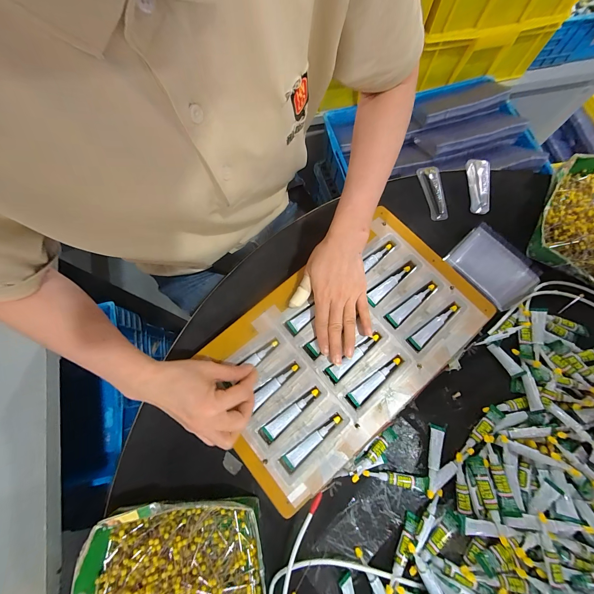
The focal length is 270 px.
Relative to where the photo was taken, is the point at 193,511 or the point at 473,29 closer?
the point at 193,511

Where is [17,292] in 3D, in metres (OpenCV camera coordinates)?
(-0.282, -0.004, 0.268)

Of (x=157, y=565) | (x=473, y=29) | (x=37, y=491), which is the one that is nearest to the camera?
(x=157, y=565)

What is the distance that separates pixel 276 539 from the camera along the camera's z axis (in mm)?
343

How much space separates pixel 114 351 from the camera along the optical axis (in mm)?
285

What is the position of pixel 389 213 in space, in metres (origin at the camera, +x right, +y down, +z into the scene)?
(0.145, -0.130, 0.414)

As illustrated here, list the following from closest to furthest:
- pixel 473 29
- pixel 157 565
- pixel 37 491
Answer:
1. pixel 157 565
2. pixel 37 491
3. pixel 473 29

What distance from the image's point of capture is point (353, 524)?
34.3 centimetres

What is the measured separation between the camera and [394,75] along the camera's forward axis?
0.294 metres

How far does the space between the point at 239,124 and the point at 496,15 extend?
0.888 meters

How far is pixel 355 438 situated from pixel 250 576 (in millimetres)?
206

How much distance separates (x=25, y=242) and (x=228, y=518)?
37.9 cm

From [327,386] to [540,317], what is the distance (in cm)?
33.4

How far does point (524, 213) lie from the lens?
47.0cm

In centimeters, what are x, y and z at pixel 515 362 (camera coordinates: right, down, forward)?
(31.6, 9.4, 38.4)

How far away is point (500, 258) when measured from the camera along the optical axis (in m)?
0.425

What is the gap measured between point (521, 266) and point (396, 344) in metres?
0.247

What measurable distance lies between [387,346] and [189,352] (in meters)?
0.287

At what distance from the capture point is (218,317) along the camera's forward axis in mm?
416

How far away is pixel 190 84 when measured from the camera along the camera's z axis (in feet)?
0.562

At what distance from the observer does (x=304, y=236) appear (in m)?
0.451

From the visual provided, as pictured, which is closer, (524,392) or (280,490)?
(280,490)

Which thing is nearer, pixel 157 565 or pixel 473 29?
pixel 157 565
